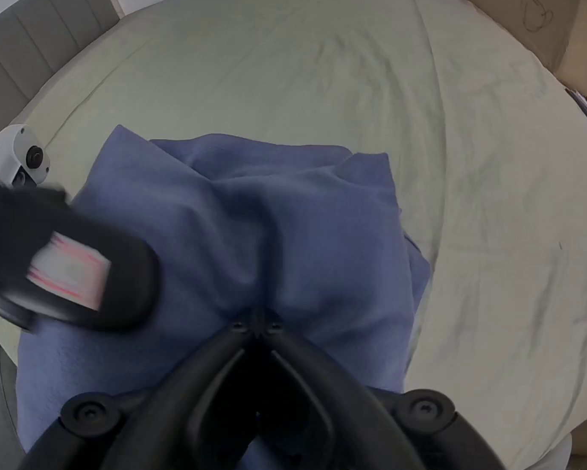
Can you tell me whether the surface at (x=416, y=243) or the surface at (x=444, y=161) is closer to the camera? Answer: surface at (x=416, y=243)
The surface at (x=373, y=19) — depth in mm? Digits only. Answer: 268
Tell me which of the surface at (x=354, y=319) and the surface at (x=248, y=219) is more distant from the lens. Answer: surface at (x=248, y=219)
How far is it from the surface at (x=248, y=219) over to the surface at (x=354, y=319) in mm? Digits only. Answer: 74
